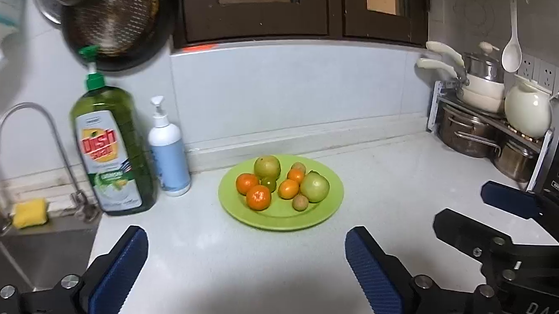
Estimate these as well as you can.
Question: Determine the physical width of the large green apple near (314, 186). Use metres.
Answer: 0.049 m.

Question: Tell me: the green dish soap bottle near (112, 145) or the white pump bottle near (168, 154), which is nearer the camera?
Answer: The green dish soap bottle.

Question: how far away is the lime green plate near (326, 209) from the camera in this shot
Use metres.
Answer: 0.394 m.

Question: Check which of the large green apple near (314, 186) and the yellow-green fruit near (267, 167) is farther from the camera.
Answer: The yellow-green fruit.

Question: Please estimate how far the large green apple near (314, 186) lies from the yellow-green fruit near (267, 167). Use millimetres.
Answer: 101 mm.

